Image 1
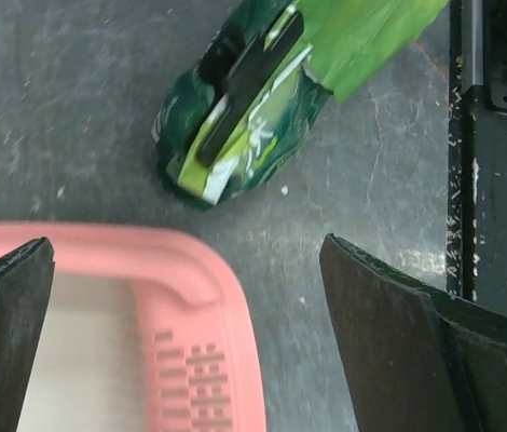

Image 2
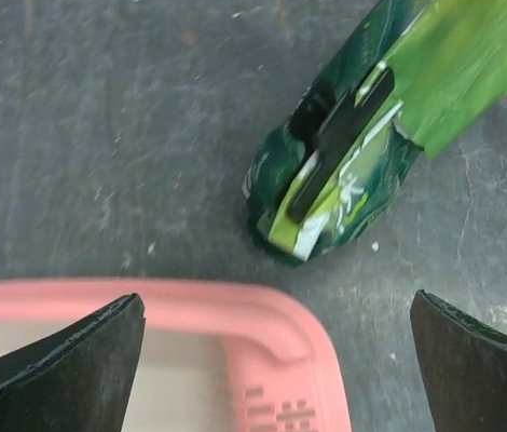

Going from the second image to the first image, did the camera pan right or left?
right
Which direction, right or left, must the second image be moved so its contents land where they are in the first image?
left
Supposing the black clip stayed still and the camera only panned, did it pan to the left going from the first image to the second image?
yes
